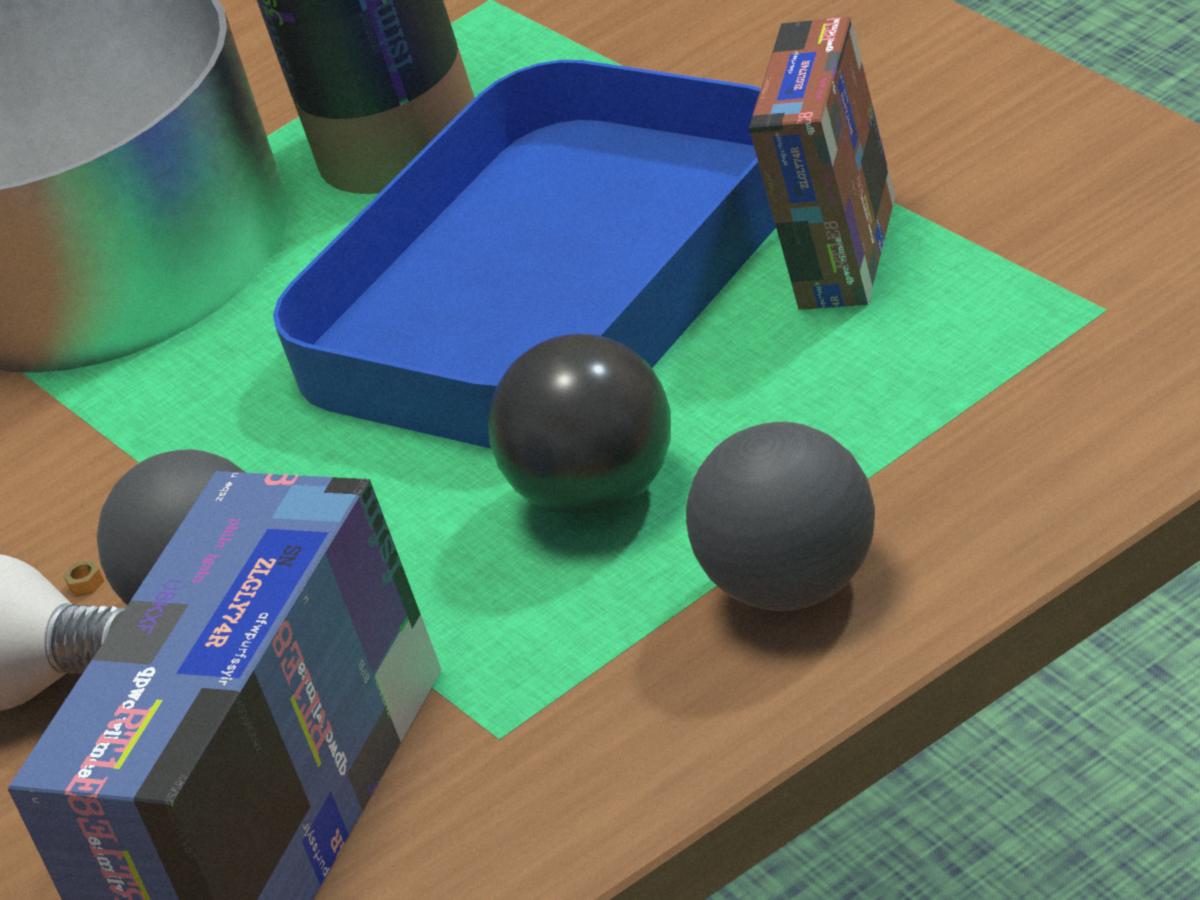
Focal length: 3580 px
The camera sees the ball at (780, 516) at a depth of 4 feet.
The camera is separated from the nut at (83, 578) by 5 feet.
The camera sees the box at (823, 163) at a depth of 4 feet.
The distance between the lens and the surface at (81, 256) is 5 feet.
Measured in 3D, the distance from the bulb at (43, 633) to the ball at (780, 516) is 1 foot.
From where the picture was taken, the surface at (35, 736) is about 4 feet away.
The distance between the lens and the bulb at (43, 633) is 4 feet.
